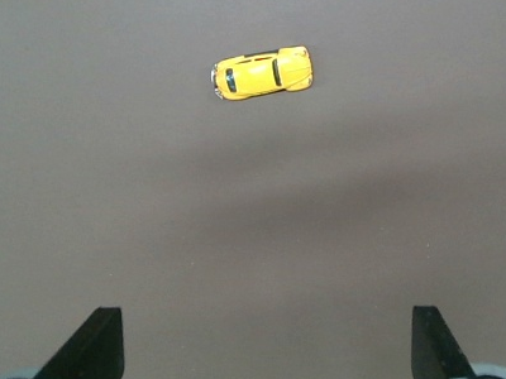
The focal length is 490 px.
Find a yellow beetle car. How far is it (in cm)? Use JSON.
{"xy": [258, 73], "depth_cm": 52.0}
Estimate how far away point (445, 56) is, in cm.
54.8
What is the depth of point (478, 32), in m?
0.543
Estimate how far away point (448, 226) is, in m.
0.593
